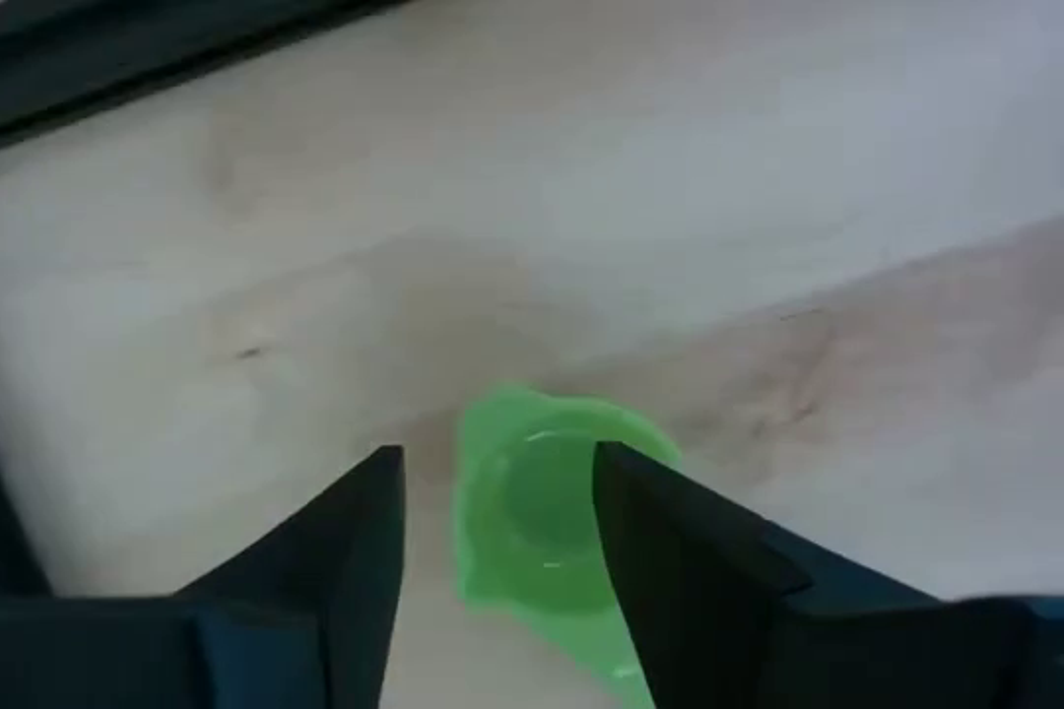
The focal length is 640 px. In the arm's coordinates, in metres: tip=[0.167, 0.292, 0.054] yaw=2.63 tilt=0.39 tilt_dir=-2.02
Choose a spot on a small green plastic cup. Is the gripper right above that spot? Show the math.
Small green plastic cup: pixel (527, 532)
Going straight down, the gripper lands at: (488, 449)
Error right in the image ~ 0.009 m
Error up in the image ~ -0.019 m
Image right, in the arm's axes = (cos(yaw), sin(yaw)) = (cos(2.63), sin(2.63)) = (-0.872, 0.490)
Image up, in the arm's axes = (-sin(yaw), cos(yaw)) = (-0.490, -0.872)
Move = error right * image right + error up * image up = 0.009 * (-0.872, 0.490) + (-0.019) * (-0.490, -0.872) = (0.001, 0.021) m
Target = tip + move = (0.167, 0.292) + (0.001, 0.021) = (0.168, 0.313) m
Distance to move = sqrt(0.001**2 + 0.021**2) = 0.021 m
Lined up (within 0.02 m)? 0.021 >= 0.02, so no
